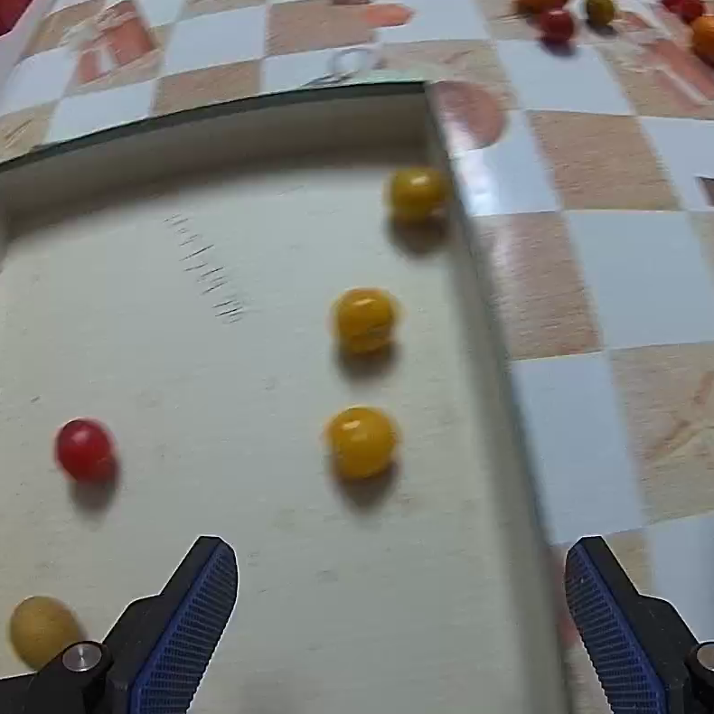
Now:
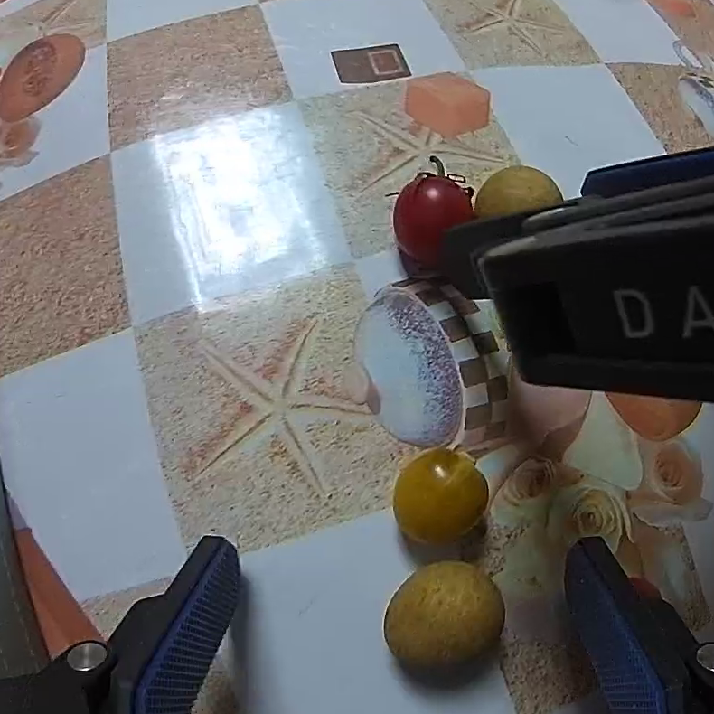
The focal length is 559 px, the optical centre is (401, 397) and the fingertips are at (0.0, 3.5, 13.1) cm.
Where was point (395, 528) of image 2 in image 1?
out of view
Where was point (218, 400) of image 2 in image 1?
[666, 415]
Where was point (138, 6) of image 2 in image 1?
[538, 84]
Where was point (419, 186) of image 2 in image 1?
out of view
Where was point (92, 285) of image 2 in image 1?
[568, 311]
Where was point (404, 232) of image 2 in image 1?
out of view
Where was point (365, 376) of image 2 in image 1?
out of view
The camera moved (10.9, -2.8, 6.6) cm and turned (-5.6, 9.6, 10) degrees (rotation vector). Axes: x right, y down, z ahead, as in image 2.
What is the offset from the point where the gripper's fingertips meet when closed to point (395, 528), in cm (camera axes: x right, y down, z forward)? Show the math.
Same point in image 1: out of view, so can't triangulate
Depth ≈ 13.3 cm
Right of the camera = (x − centre x) × depth / focal length = (395 − 401) × 13.3 / 559 = -0.1 cm
Down from the camera = (y − centre y) × depth / focal length = (528 − 397) × 13.3 / 559 = 3.1 cm
From the fingertips = (right, down, depth) − fingertips = (-0.1, 3.1, 13.3) − (0.0, 3.5, 13.1) = (-0.1, -0.4, 0.2) cm
Between the fingers? yes
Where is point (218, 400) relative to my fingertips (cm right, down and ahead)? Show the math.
Same point in image 1: (666, 415)
Lens distortion: too large to triangulate
Depth ≈ 13.5 cm
Right of the camera ≈ -4.6 cm
Down from the camera ≈ 0.1 cm
From the fingertips = (right, down, depth) − fingertips = (-4.6, 0.1, 13.5) − (0.0, 3.5, 13.1) = (-4.6, -3.4, 0.4) cm
Between the fingers? no
